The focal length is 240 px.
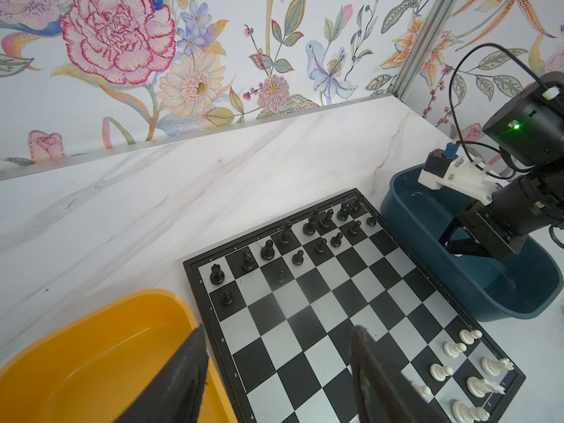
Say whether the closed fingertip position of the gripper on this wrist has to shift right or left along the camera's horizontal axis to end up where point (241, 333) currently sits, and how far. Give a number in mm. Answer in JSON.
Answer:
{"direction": "left", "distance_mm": 45}

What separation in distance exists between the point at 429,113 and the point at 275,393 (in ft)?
2.717

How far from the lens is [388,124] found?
63.6 centimetres

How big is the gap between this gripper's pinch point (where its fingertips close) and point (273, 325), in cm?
20.7

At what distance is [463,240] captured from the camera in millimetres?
355

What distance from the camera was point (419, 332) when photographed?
1.016ft

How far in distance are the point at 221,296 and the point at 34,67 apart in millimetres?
408

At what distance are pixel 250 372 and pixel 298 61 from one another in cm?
57.9

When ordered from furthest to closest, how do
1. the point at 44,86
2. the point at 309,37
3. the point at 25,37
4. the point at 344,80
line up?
the point at 344,80 > the point at 309,37 > the point at 44,86 > the point at 25,37

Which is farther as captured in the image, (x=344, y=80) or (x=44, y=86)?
(x=344, y=80)

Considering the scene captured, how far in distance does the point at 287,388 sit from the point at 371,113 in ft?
2.092

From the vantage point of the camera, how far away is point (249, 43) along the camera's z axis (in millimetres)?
467

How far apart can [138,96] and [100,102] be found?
6.0cm

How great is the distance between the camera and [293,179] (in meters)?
0.463

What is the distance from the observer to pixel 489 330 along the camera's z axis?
350 millimetres

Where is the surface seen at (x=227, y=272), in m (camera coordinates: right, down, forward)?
(-0.072, 0.075, 0.315)

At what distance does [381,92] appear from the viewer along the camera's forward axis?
78.3cm

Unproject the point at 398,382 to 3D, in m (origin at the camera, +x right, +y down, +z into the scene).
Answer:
(0.032, 0.044, 0.066)

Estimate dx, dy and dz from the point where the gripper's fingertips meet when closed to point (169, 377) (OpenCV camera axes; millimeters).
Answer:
(-30, -4, -27)

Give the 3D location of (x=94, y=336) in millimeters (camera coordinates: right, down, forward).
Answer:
(-187, 116, 237)

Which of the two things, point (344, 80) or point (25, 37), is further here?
point (344, 80)

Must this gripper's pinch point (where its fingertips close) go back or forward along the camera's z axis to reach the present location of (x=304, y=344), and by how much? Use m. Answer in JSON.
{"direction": "forward", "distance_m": 0.185}

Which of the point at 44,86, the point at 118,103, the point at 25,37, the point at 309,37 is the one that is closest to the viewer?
the point at 25,37

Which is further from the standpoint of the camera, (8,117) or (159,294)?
(8,117)

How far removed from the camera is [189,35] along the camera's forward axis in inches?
15.98

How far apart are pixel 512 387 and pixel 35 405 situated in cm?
50.5

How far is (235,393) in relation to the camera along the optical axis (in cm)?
24.3
